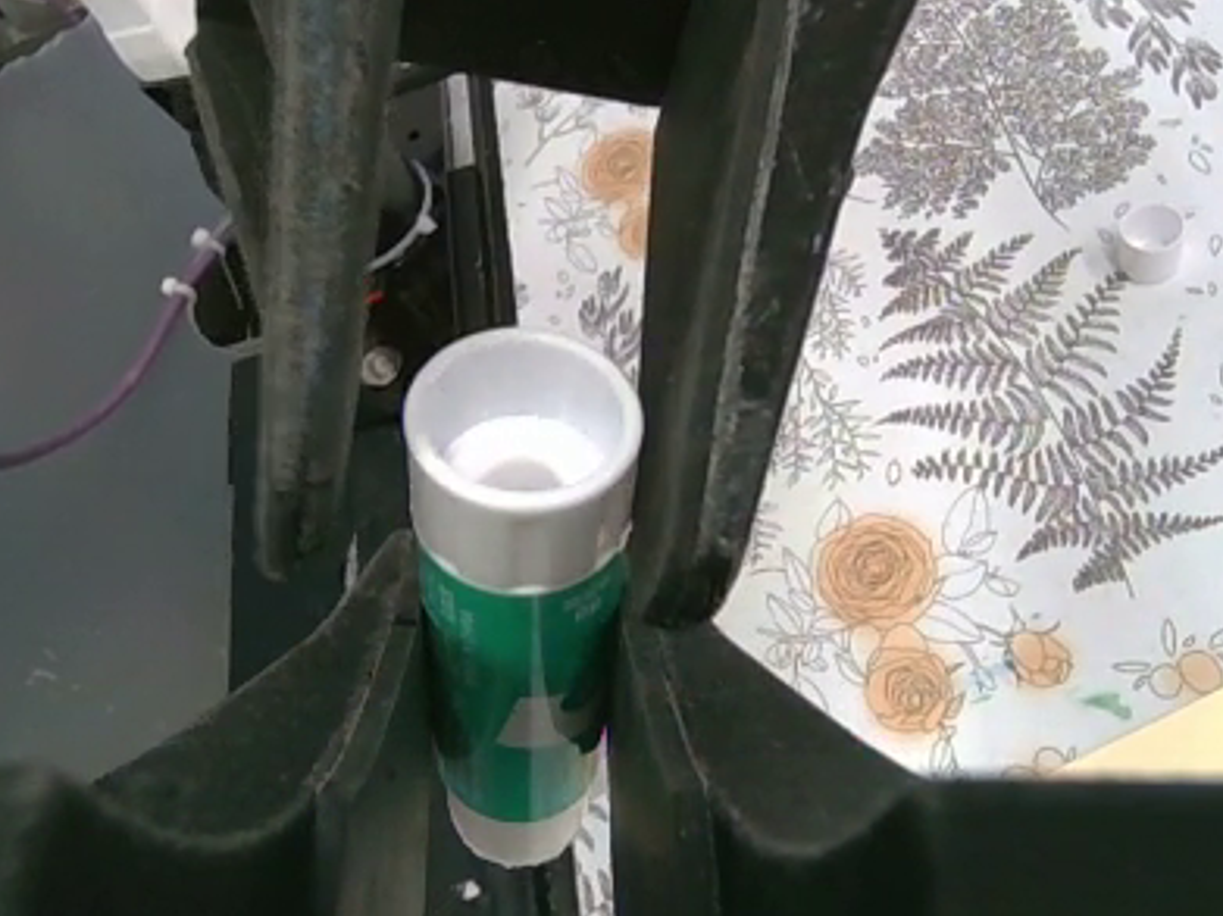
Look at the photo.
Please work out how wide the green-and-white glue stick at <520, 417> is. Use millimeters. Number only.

18

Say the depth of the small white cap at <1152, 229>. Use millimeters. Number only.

417

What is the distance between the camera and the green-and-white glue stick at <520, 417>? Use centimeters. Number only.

10

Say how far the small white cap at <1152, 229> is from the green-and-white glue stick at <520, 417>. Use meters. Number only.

0.38

